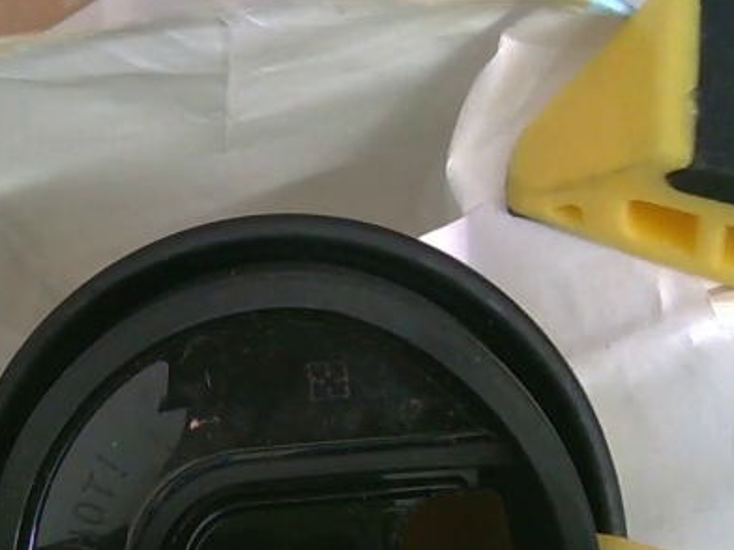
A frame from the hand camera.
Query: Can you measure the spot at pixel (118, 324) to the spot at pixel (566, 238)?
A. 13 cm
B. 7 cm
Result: B
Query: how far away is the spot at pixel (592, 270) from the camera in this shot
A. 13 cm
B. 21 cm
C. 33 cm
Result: A
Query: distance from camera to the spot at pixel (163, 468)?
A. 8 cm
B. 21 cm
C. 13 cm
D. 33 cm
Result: A
